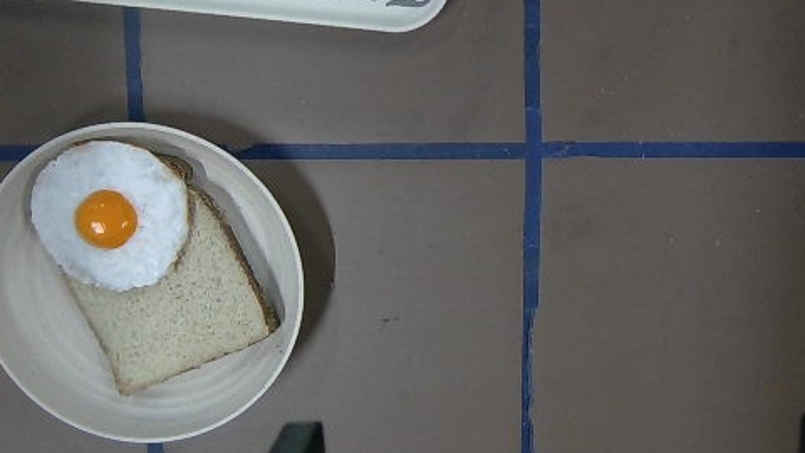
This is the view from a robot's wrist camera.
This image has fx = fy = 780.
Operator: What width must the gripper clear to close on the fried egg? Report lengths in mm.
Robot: 94 mm.
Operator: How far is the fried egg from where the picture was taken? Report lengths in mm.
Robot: 456 mm.
